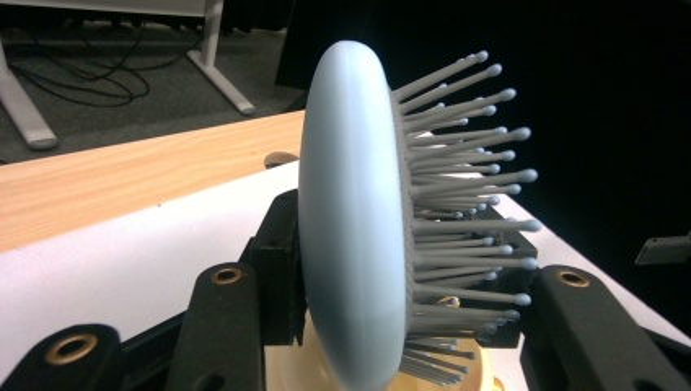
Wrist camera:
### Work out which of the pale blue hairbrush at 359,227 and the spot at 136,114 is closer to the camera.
The pale blue hairbrush at 359,227

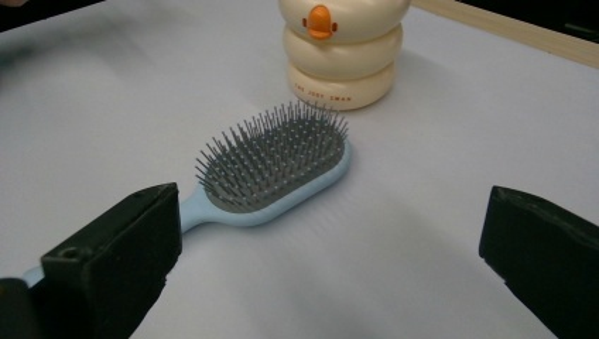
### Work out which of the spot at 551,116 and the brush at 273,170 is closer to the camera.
The brush at 273,170

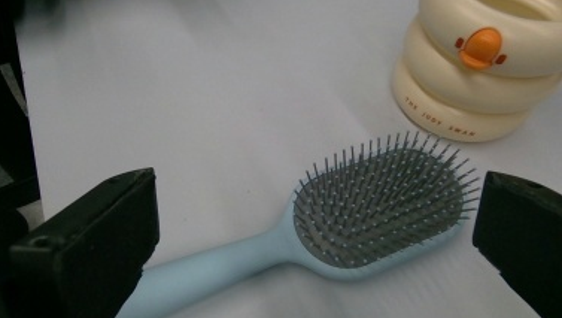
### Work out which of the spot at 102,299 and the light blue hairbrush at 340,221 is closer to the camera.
The spot at 102,299

